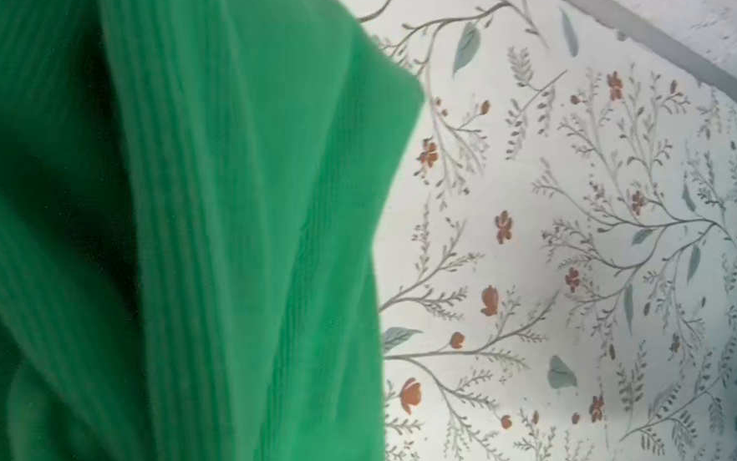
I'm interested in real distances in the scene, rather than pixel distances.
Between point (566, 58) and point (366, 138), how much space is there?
0.285 metres

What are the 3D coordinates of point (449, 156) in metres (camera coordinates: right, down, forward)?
(0.035, -0.035, 0.314)

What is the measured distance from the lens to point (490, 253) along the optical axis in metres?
0.337

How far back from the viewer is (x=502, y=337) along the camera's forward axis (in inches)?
13.55

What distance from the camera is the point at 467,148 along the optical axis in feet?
1.063

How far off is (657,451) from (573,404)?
105 mm

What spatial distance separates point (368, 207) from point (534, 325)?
0.245 metres

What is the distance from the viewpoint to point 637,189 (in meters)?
0.448

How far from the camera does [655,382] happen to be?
46.1cm

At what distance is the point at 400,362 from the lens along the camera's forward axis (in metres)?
0.289

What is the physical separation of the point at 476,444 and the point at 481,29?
0.664ft

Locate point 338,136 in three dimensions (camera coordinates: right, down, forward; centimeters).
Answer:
(-0.8, -2.0, 13.1)

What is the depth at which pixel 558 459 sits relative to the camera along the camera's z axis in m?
0.381

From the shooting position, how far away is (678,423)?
1.592 ft

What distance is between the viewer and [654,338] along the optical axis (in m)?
0.461

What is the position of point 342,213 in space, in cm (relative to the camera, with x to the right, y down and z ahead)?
(-0.7, -0.4, 13.2)

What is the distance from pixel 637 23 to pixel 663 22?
0.036 metres

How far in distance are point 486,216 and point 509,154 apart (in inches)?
1.49
